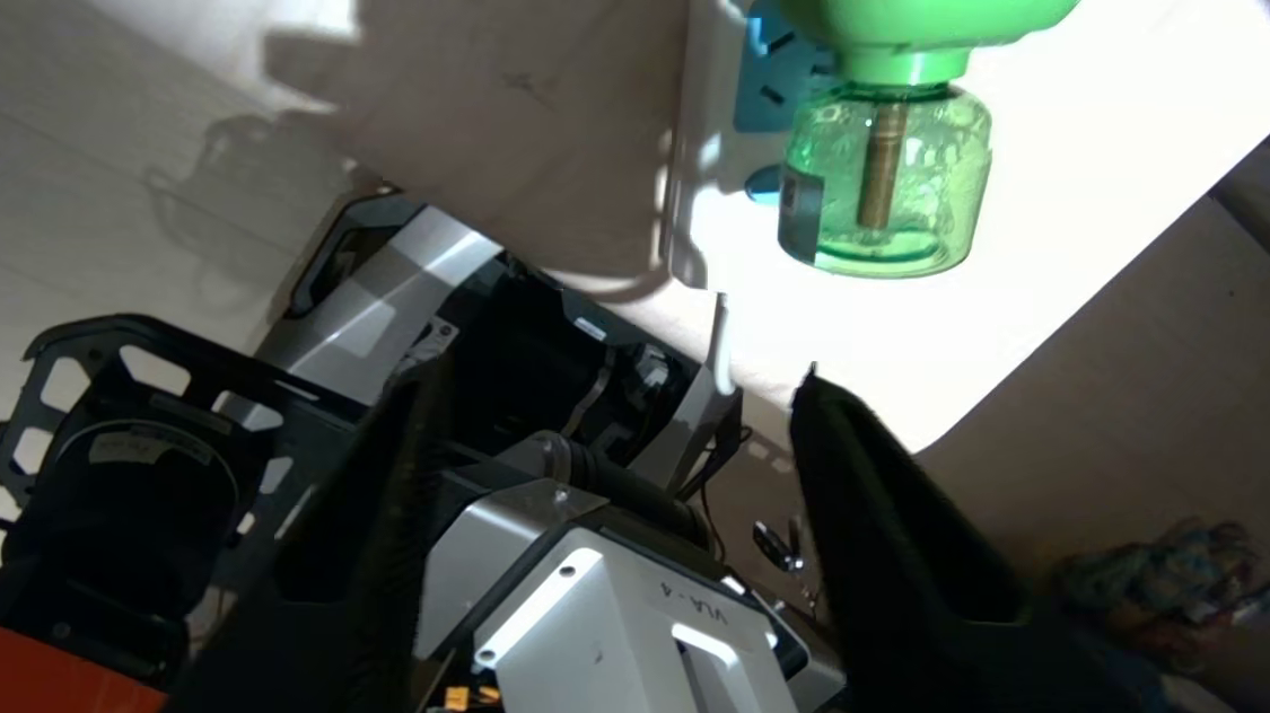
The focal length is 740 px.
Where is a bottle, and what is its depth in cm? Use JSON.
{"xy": [886, 153], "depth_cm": 16.2}
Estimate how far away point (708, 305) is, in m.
0.275
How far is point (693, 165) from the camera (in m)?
0.219
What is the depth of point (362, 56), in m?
0.214
